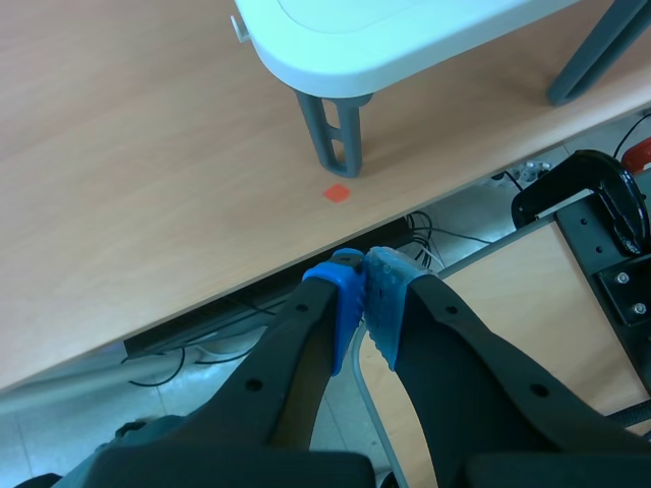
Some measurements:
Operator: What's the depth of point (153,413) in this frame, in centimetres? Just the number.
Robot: 133.9
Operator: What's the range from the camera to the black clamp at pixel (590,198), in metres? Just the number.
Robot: 0.394
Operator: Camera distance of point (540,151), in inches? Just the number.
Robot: 16.9
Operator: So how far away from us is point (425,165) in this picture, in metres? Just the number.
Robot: 0.437
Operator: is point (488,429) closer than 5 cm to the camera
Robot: Nope.
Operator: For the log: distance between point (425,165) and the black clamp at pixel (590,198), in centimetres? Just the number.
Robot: 16.6
